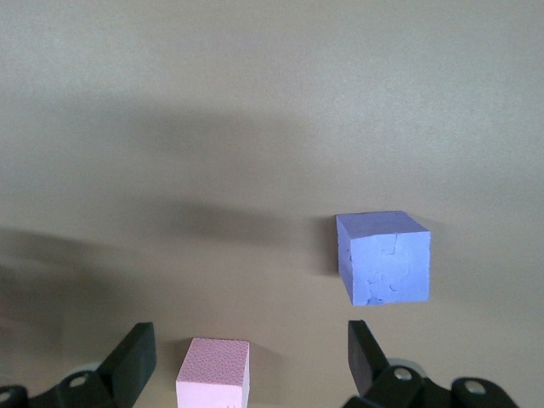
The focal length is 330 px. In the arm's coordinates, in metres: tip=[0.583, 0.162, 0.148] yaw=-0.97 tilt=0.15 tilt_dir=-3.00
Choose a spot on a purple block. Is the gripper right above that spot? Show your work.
Purple block: at (382, 259)
Spot straight below the gripper: (271, 228)
Error right in the image ~ 0.090 m
Error up in the image ~ -0.006 m
Image right, in the arm's axes = (cos(yaw), sin(yaw)) = (cos(-0.97), sin(-0.97)) = (0.565, -0.825)
Image up, in the arm's axes = (-sin(yaw), cos(yaw)) = (0.825, 0.565)
Move = error right * image right + error up * image up = 0.090 * (0.565, -0.825) + (-0.006) * (0.825, 0.565) = (0.046, -0.078) m
Goal = tip + move = (0.583, 0.162) + (0.046, -0.078) = (0.629, 0.084) m
Distance to move = sqrt(0.046**2 + (-0.078)**2) = 0.091 m
Lined up (within 0.02 m)? 0.091 >= 0.02, so no
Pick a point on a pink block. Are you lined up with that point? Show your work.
Pink block: at (212, 374)
Spot straight below the gripper: (271, 228)
Error right in the image ~ -0.052 m
Error up in the image ~ -0.125 m
Image right, in the arm's axes = (cos(yaw), sin(yaw)) = (cos(-0.97), sin(-0.97)) = (0.565, -0.825)
Image up, in the arm's axes = (-sin(yaw), cos(yaw)) = (0.825, 0.565)
Move = error right * image right + error up * image up = -0.052 * (0.565, -0.825) + (-0.125) * (0.825, 0.565) = (-0.133, -0.028) m
Goal = tip + move = (0.583, 0.162) + (-0.133, -0.028) = (0.450, 0.134) m
Distance to move = sqrt((-0.133)**2 + (-0.028)**2) = 0.136 m
Lined up (within 0.02 m)? 0.136 >= 0.02, so no
